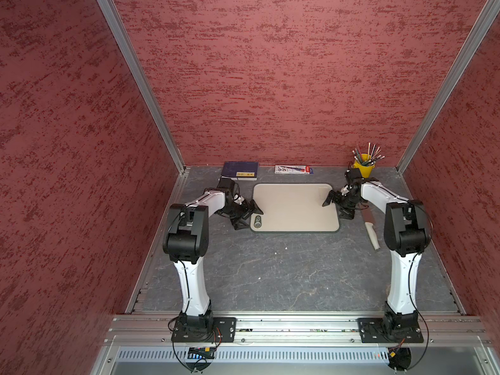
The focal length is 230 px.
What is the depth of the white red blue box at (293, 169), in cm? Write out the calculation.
Edges: (273, 169), (313, 169)
True size ≈ 21.1 cm
Size in the image = 313 - 273 = 40 px
Depth = focal length * true size / size in the image = 230 * 21.1 / 40 = 121.3 cm
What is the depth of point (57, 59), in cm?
57.5
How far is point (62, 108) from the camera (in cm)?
58.7
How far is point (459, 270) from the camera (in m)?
0.867
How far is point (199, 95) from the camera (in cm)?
96.0
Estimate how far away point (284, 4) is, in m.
0.716
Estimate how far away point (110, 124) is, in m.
0.751
